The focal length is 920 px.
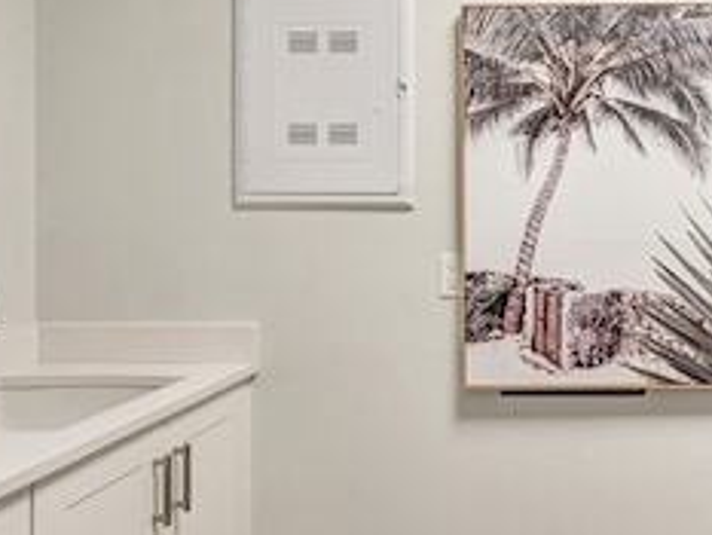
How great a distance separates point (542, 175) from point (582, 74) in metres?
0.29

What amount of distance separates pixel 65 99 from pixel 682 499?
1.99m

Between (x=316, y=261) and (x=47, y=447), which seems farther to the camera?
(x=316, y=261)

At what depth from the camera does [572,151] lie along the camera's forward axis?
2.37 m

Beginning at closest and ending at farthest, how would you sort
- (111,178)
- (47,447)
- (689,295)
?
(47,447)
(689,295)
(111,178)

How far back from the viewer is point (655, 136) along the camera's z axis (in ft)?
7.54

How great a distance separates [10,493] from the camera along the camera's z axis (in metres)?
1.62

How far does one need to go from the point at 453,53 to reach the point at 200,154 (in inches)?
29.1

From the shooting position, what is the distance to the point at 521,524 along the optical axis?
2489 mm

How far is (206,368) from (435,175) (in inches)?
30.4

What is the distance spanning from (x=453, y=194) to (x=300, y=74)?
0.52 metres

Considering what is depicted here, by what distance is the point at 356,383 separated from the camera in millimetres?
2591

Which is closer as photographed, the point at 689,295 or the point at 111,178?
the point at 689,295

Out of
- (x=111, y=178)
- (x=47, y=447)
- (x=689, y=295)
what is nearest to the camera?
(x=47, y=447)

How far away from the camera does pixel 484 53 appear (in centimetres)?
241

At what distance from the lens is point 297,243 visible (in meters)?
2.61

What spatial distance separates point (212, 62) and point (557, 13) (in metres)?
0.95

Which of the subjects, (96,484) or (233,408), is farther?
(233,408)

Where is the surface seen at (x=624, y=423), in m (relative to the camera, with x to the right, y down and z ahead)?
(0.72, 0.42, 2.41)

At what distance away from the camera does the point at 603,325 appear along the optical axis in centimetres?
238

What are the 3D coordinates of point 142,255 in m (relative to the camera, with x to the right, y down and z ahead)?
(-0.54, -0.04, 2.73)

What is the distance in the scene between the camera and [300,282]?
2.62m

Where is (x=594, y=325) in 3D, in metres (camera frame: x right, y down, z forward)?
(0.63, 0.16, 2.39)
